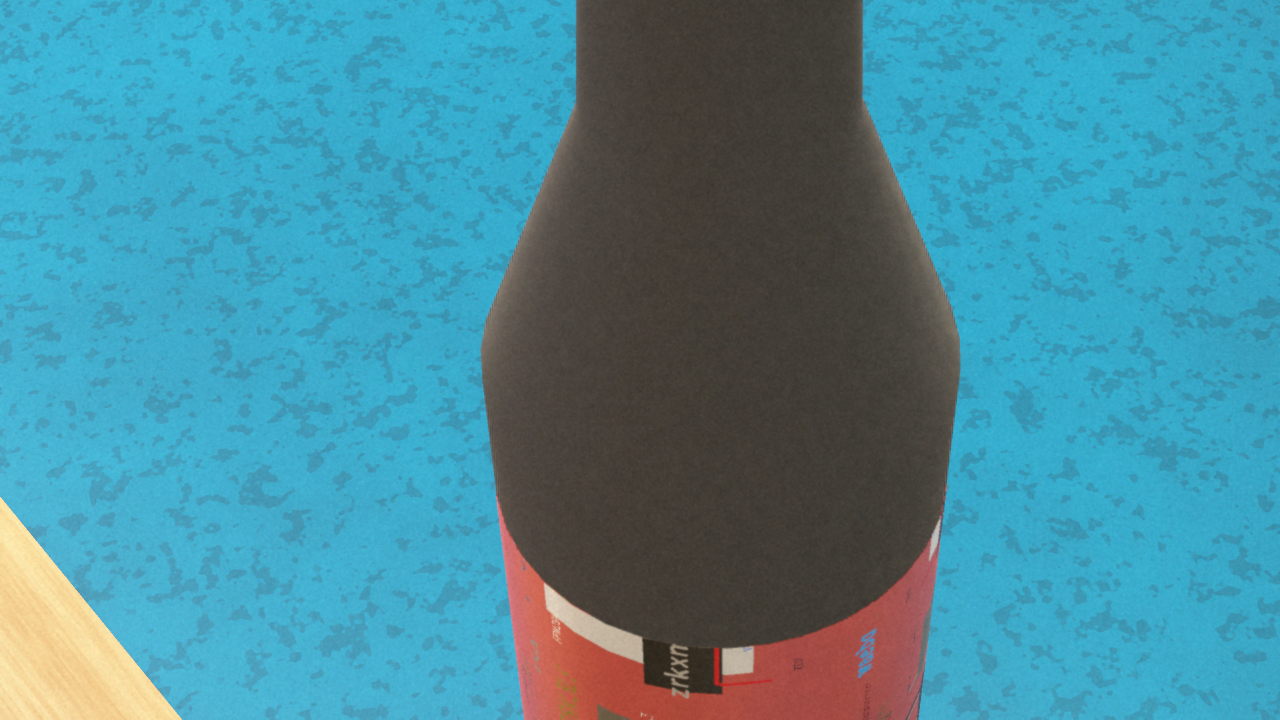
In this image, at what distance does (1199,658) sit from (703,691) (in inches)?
6.26

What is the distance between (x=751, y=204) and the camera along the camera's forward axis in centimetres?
23.0

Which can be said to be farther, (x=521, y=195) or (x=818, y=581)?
(x=521, y=195)

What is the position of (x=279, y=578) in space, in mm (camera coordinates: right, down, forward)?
(-70, 42, 419)

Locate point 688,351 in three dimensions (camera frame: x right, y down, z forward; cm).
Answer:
(0.5, -0.1, 23.9)

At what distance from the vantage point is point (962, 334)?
457mm

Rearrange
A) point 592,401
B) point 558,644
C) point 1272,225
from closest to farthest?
point 592,401 → point 558,644 → point 1272,225

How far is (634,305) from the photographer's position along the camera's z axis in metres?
0.238

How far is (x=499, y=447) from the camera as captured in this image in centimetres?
26.7

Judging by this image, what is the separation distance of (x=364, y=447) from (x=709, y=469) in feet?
0.673

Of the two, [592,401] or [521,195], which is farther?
[521,195]

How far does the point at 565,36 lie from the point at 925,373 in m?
0.288

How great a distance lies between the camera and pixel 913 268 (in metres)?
0.252

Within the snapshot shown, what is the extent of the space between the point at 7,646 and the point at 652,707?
0.583 ft

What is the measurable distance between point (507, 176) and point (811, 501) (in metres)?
0.256

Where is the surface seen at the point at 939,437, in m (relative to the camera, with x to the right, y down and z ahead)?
(0.036, 0.009, 0.261)

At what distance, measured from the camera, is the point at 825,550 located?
0.840 feet

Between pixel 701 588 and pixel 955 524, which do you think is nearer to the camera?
pixel 701 588

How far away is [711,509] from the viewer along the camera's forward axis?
0.248 m

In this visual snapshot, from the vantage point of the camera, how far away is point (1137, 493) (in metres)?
0.427

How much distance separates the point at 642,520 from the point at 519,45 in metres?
0.292

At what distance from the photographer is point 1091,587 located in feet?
1.351

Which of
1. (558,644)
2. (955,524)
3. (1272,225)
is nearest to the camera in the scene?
(558,644)
